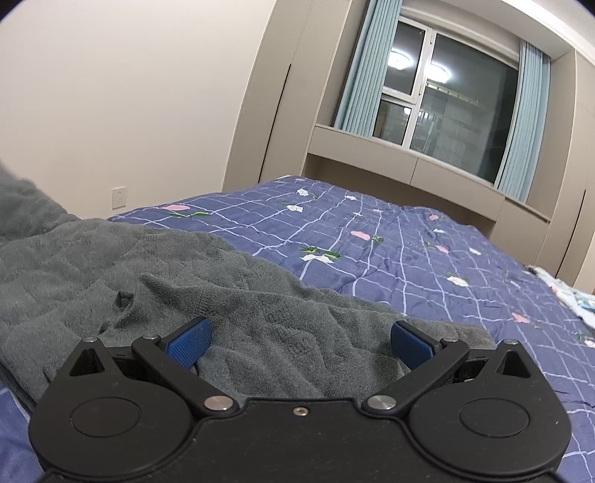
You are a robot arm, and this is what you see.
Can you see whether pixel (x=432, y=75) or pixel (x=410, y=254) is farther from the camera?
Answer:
Pixel (x=432, y=75).
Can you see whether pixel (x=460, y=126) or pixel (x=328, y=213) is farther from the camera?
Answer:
Pixel (x=460, y=126).
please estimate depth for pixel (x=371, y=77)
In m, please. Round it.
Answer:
About 1.8 m.
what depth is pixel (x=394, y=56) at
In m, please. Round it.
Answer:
About 1.8 m.
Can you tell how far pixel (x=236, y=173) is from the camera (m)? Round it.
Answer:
About 1.8 m.
